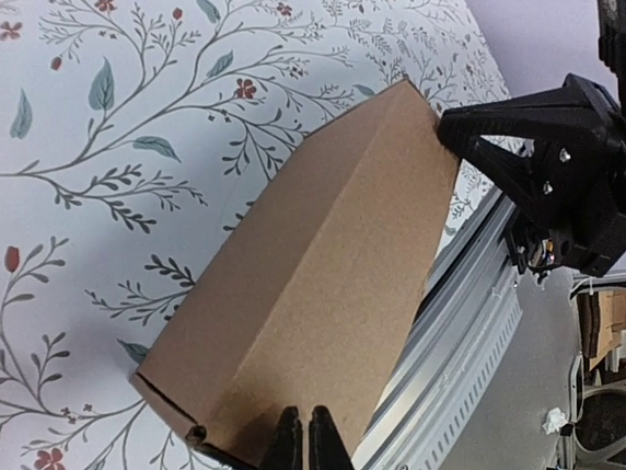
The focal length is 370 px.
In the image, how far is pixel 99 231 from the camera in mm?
157

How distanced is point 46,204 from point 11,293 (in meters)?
0.044

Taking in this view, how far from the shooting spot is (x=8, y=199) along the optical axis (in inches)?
5.10

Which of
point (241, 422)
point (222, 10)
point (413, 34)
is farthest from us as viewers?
point (413, 34)

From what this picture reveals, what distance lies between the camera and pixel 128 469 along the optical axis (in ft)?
0.473

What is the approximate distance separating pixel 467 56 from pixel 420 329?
15.17 inches

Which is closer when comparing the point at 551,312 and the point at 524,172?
the point at 524,172

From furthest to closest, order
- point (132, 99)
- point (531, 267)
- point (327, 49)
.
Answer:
point (531, 267) → point (327, 49) → point (132, 99)

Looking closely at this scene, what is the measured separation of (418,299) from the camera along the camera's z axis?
14.2 centimetres

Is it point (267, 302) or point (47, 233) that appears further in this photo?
point (47, 233)

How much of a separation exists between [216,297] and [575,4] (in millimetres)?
688

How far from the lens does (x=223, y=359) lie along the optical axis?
0.107m

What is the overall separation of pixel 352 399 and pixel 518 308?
40.7cm

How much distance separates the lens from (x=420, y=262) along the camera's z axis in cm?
14.8

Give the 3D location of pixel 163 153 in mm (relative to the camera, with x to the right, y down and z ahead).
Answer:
(-78, -42, 182)

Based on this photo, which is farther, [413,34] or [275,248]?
[413,34]

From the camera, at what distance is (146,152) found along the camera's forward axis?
0.176 meters

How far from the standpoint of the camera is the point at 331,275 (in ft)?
0.400

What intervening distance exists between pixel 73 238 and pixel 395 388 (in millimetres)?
240

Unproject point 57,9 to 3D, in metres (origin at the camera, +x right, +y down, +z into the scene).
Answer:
(-0.141, -0.124, 0.146)

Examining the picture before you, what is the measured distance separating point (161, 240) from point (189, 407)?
0.324 ft

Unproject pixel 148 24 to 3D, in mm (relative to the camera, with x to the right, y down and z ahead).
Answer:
(-97, -124, 181)

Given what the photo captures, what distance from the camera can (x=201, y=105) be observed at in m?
0.199
